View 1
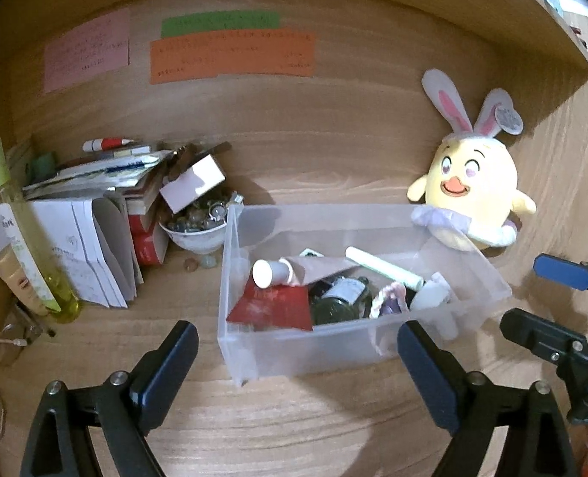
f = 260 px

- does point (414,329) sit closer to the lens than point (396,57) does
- yes
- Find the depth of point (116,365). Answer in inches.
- roughly 7.3 in
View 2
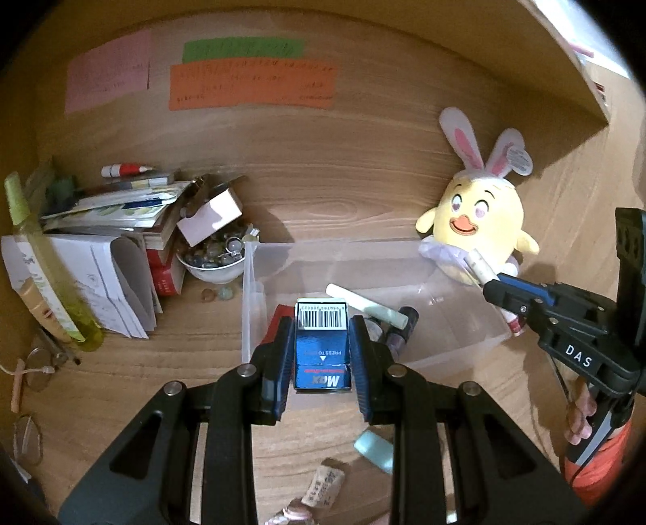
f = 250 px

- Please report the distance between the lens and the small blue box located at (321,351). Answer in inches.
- roughly 4.4 in
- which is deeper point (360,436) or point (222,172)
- point (222,172)
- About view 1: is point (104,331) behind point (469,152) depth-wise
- no
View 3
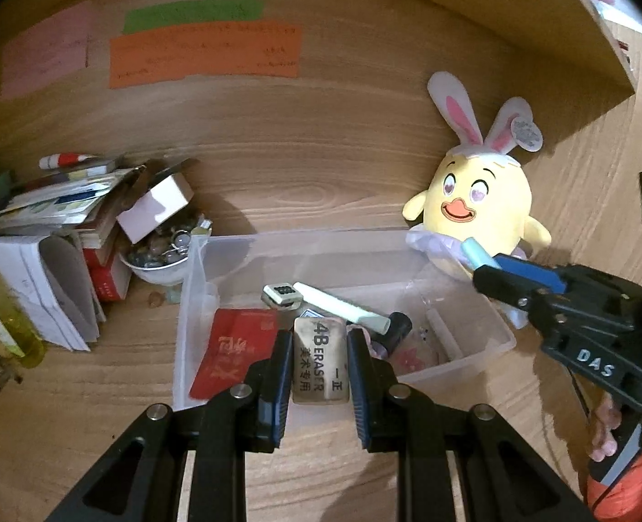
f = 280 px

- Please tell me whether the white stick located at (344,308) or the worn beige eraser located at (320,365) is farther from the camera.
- the white stick
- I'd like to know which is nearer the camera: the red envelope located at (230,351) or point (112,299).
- the red envelope located at (230,351)
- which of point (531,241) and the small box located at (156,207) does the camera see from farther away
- point (531,241)
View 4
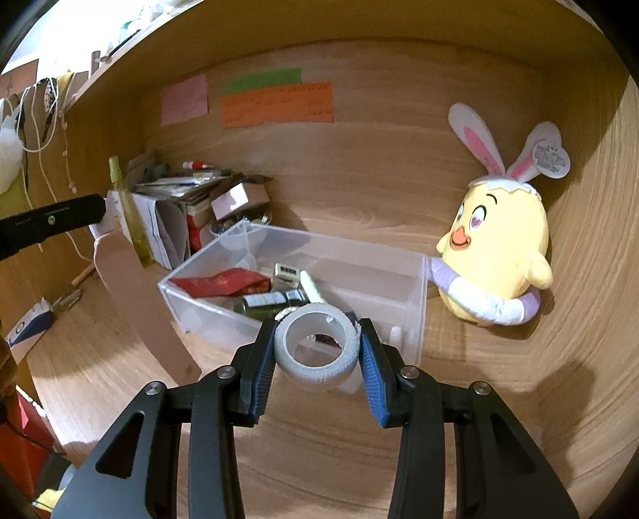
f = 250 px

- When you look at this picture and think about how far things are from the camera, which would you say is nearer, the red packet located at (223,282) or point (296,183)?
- the red packet located at (223,282)
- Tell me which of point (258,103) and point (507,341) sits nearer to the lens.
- point (507,341)
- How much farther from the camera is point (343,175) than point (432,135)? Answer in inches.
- roughly 3.2 in
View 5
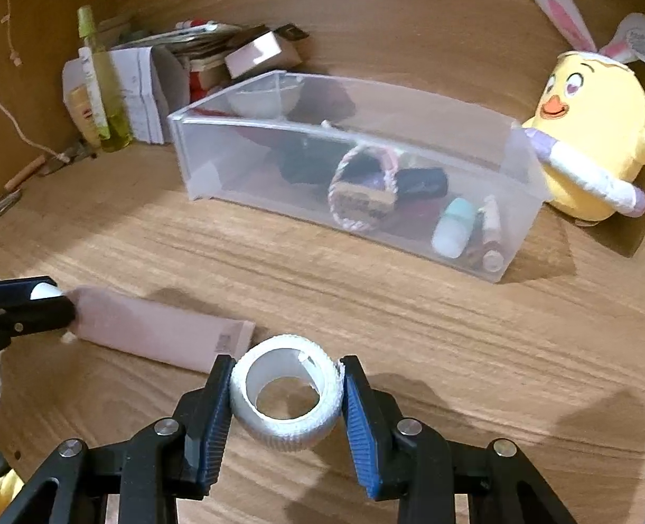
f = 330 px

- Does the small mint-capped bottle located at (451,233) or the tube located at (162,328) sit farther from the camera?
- the small mint-capped bottle
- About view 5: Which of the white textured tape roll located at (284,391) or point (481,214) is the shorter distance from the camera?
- the white textured tape roll located at (284,391)
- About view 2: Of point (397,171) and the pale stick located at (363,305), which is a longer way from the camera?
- point (397,171)
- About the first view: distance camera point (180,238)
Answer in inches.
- roughly 10.9 in
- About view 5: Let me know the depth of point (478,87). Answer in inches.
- roughly 13.0 in
